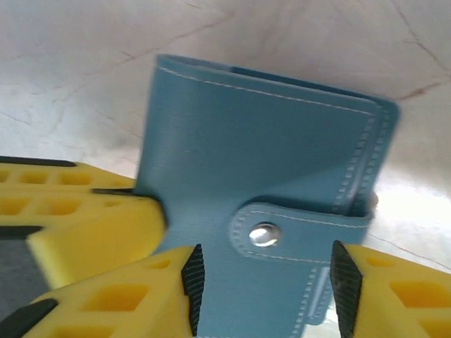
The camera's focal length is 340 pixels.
Operator: To pick up the silver stud, how wide is it across in centimetres?
Robot: 1.0 cm
